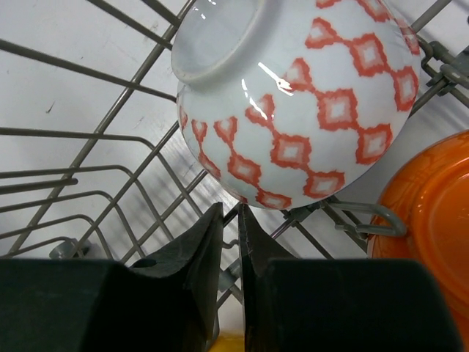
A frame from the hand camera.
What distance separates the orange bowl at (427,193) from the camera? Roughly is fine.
100mm.

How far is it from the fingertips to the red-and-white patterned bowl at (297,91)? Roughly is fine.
77mm.

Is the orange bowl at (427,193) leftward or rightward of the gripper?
Right.

